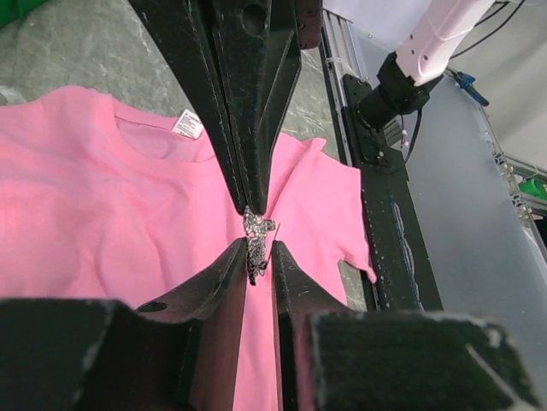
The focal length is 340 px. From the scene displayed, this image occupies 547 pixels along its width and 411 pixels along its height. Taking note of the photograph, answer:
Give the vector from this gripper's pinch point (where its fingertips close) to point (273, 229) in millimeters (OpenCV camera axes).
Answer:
(7, -8, 5)

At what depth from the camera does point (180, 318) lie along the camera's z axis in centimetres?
6.6

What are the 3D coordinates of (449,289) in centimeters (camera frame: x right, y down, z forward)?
(28.8, 13.4, 54.1)

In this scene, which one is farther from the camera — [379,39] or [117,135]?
[379,39]

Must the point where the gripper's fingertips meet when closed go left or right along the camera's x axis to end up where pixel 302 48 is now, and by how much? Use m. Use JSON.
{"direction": "right", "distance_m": 0.020}

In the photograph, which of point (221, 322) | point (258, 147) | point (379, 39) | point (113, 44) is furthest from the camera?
point (379, 39)

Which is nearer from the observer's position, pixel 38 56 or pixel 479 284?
pixel 38 56

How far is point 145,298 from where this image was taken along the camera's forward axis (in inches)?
12.43

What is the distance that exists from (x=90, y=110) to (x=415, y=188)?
53.3 cm

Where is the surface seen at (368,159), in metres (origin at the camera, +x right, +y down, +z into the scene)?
(0.164, -0.081, 0.567)

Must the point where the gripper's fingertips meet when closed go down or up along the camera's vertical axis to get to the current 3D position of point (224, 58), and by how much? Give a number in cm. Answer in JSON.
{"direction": "up", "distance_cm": 6.5}

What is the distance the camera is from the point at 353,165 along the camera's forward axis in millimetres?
557

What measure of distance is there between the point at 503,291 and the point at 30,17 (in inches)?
33.06

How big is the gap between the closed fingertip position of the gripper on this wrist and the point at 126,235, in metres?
0.227

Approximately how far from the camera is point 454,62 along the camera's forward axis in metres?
0.970

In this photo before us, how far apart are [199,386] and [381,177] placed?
1.806 feet

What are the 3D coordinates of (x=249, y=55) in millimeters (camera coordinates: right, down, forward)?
(-7, -48, 105)

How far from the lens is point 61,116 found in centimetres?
34.2

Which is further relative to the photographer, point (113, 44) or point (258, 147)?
point (113, 44)

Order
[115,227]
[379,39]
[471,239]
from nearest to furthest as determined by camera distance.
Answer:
[115,227], [471,239], [379,39]

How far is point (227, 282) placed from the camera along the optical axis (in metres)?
0.095

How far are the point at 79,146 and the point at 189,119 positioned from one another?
0.132 meters

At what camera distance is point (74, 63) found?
0.382 metres

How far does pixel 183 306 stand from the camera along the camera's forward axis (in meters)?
0.075

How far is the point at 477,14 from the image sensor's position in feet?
1.258

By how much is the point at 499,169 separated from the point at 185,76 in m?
0.948

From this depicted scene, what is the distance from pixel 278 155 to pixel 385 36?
21.46 inches
